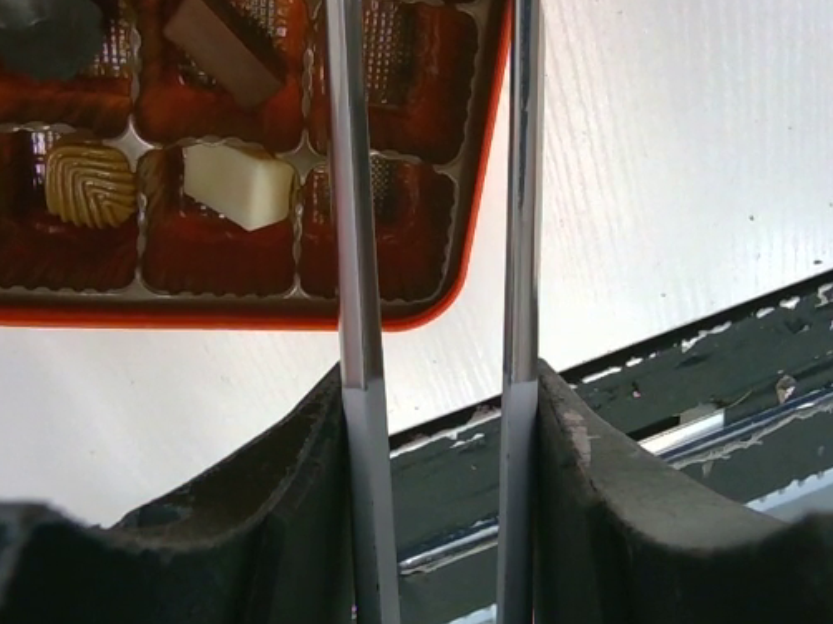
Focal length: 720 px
how much further does the gripper need to advance to be level with the box @ column 70, row 309
Answer in meters. Reply in plain English.
=> About 0.037 m, forward only.
What lateral offset do the fingertips have to make up to be aligned with the box @ column 70, row 309 (meters)? Reply in plain English.
=> That's 0.101 m left.
